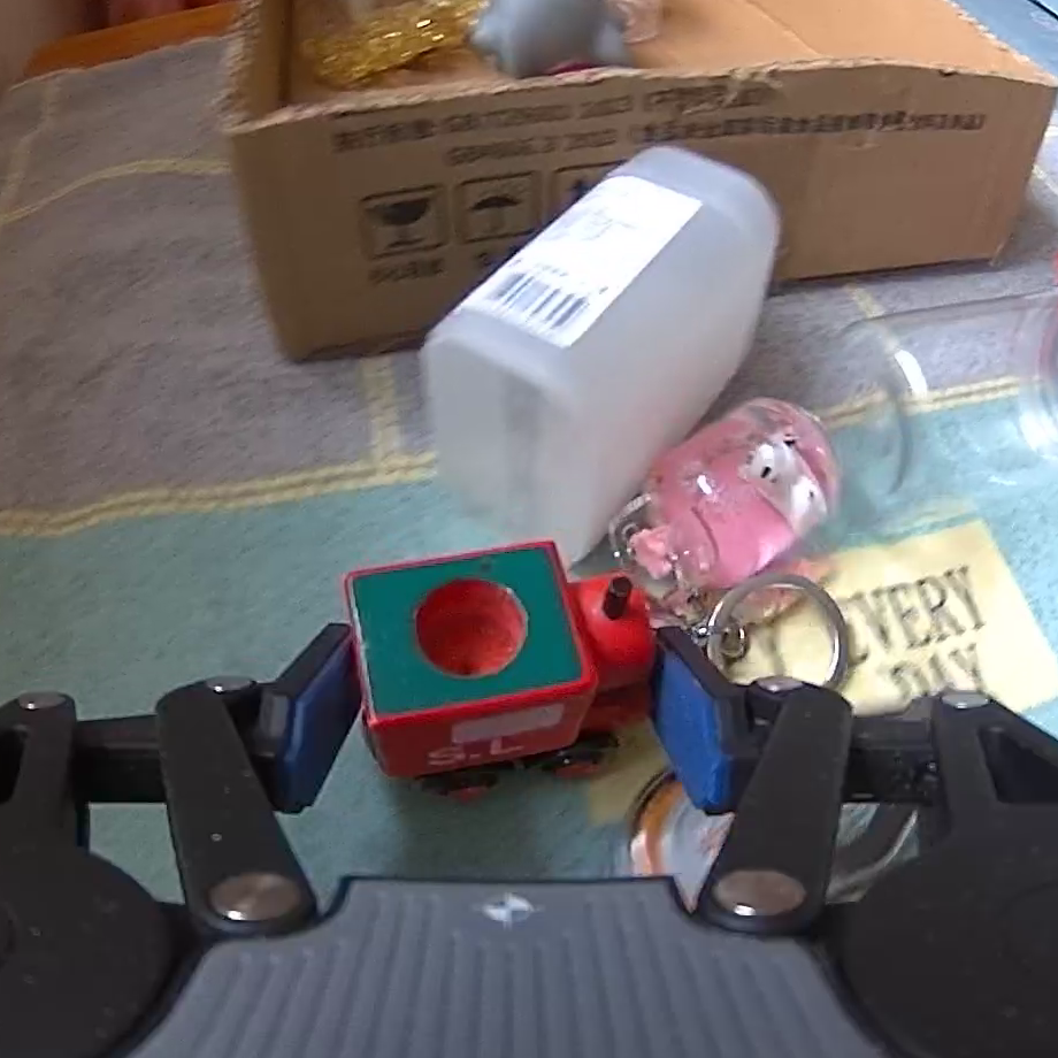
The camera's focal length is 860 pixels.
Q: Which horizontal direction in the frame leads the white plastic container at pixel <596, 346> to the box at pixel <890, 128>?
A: right
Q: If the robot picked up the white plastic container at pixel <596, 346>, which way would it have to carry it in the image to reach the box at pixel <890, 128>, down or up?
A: up
